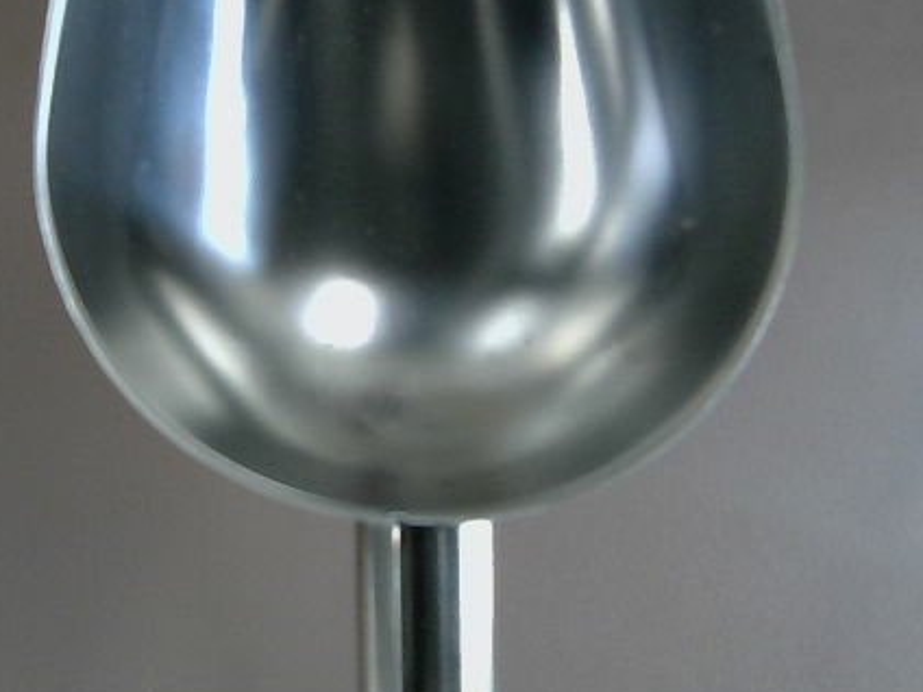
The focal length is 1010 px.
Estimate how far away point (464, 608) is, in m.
0.11
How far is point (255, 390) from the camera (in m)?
0.13
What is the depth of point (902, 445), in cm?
43.9
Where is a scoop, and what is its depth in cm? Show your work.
Location: (416, 120)
Edges: (85, 339), (754, 339)
Size in the image = 754 - 85 = 669 px
Real size ≈ 9.0 cm
Depth = focal length × real size / size in the image = 1010 × 9.0 / 669 = 13.6 cm
